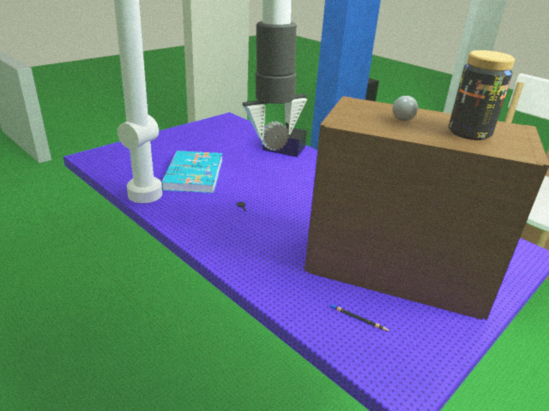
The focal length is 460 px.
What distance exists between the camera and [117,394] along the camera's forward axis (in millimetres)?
1493

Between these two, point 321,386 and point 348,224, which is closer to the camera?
point 348,224

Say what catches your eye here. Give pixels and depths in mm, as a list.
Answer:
- book (193, 172): 1136 mm
- jar (480, 94): 654 mm
- gear (274, 135): 820 mm
- ball (405, 108): 722 mm

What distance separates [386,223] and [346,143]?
0.152 metres

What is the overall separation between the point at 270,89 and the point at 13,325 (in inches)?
59.36

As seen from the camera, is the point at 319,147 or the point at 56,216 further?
the point at 56,216

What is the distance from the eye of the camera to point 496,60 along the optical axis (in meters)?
0.630

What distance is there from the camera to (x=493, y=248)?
2.328 ft

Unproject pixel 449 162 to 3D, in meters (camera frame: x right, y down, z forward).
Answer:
(0.254, -0.063, 0.669)

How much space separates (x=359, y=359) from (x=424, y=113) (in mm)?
420

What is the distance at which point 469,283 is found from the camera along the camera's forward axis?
75.3cm

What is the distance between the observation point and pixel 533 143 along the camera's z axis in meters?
0.693

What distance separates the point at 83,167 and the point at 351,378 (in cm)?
86.2

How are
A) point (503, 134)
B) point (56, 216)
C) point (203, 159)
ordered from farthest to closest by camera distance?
point (56, 216), point (203, 159), point (503, 134)

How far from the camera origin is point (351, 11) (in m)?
2.576

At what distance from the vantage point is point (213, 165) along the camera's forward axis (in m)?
1.174

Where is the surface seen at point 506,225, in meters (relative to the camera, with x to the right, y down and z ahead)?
(0.346, 0.030, 0.685)

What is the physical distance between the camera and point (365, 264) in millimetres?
805
